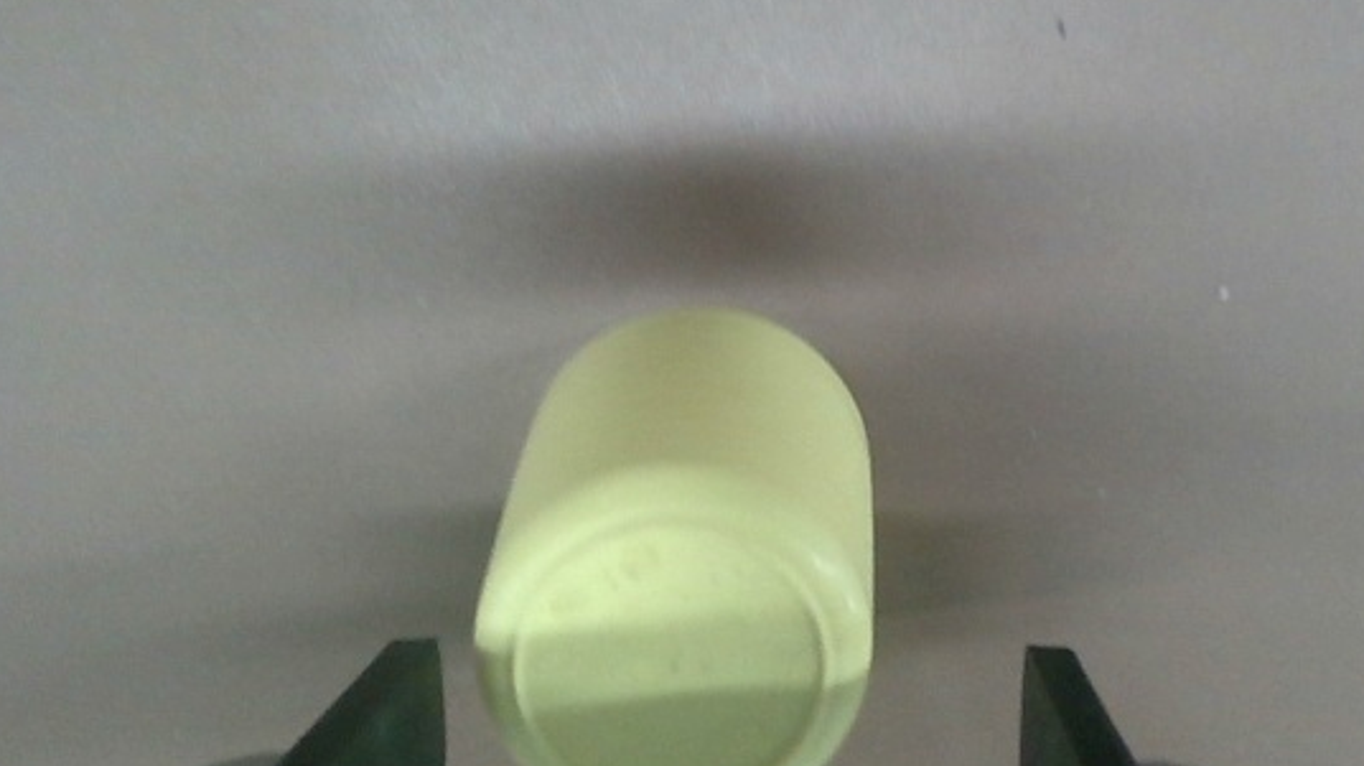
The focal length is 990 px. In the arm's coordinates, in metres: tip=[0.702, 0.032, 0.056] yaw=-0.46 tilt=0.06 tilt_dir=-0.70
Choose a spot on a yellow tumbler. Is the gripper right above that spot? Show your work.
Yellow tumbler: at (675, 624)
Spot straight below the gripper: (743, 670)
Offset right in the picture: about -0.009 m
Offset up in the picture: about 0.020 m
Picture right, in the arm's axes = (cos(yaw), sin(yaw)) = (cos(-0.46), sin(-0.46)) = (0.896, -0.444)
Picture up, in the arm's axes = (-sin(yaw), cos(yaw)) = (0.444, 0.896)
Move = offset right * picture right + offset up * picture up = -0.009 * (0.896, -0.444) + 0.020 * (0.444, 0.896) = (0.001, 0.022) m
Goal = tip + move = (0.702, 0.032) + (0.001, 0.022) = (0.703, 0.054) m
Distance to move = sqrt(0.001^2 + 0.022^2) = 0.022 m
Lined up (within 0.02 m)? 0.022 >= 0.02, so no
